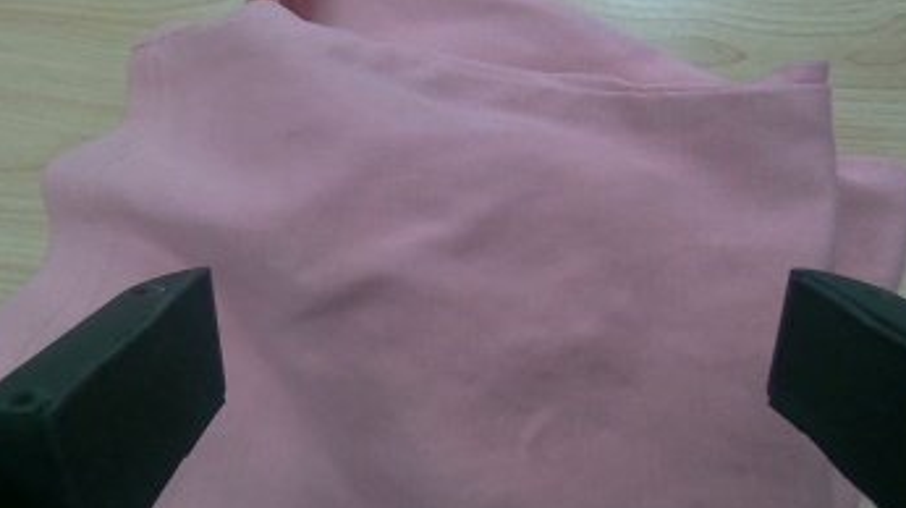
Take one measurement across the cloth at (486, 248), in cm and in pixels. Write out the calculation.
True size ≈ 20.8 cm
Endpoints: (51, 248), (904, 248)
Apparent size = 904 − 51 = 853 px
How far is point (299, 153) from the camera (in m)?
0.13
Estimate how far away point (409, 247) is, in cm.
11.8
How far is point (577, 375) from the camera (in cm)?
11.5
